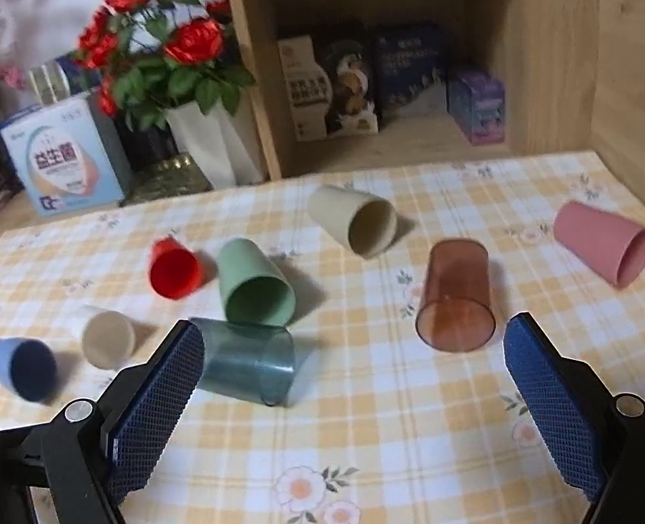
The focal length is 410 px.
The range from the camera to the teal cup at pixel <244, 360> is 0.31 m.
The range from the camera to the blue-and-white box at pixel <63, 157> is 0.72 m.
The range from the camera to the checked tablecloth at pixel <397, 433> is 0.31 m.
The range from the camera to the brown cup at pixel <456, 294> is 0.32 m.
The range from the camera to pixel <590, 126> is 0.56 m.
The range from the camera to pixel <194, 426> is 0.34 m.
